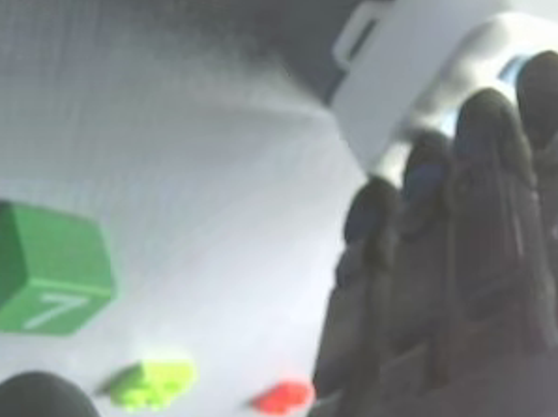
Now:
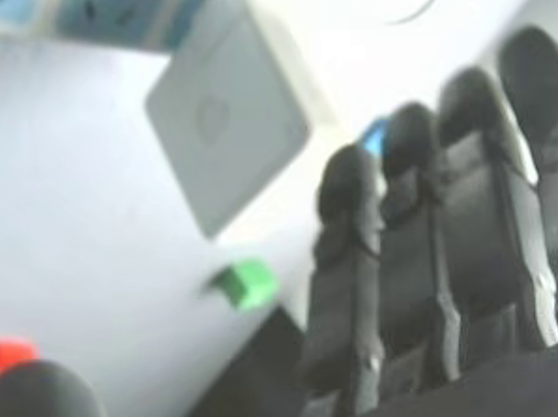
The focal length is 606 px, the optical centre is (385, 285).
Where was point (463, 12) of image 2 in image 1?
out of view
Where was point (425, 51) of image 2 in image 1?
out of view
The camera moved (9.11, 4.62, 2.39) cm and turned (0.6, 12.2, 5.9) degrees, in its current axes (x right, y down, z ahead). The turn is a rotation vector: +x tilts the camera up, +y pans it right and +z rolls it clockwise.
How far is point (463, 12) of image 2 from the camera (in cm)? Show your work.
Same point in image 1: out of view, so can't triangulate
Estimated depth ≈ 38.2 cm
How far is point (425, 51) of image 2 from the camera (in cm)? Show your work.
Same point in image 1: out of view, so can't triangulate
Estimated depth ≈ 39.5 cm
